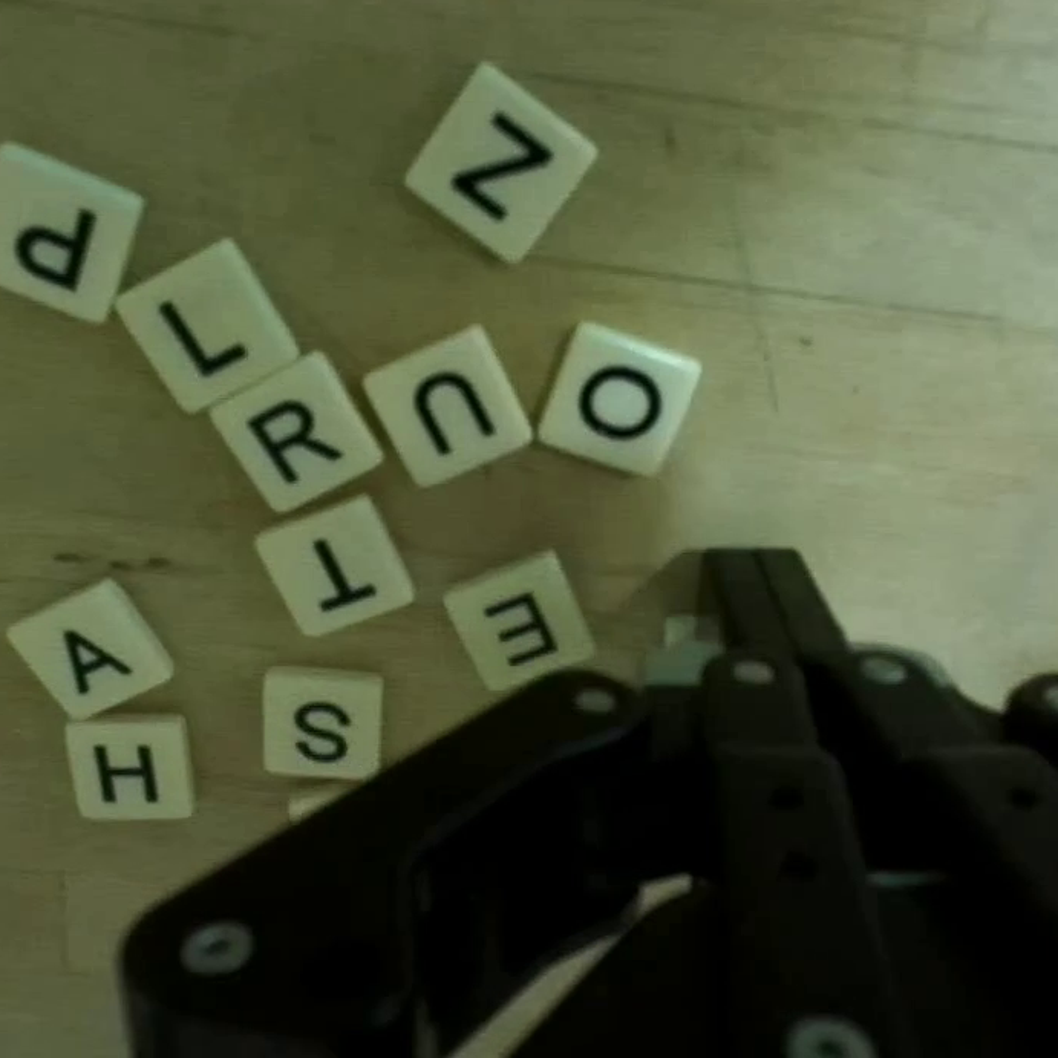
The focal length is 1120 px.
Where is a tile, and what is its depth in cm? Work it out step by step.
Position in the image: (496, 172)
Endpoints: (442, 121), (560, 209)
Size in the image = sqrt((560 - 442)**2 + (209 - 121)**2) = 147 px
Real size ~ 1.9 cm
Depth = focal length * real size / size in the image = 1120 * 1.9 / 147 = 14.5 cm
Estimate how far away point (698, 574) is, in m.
0.174
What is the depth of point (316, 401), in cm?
15.9
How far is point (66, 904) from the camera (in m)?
0.200
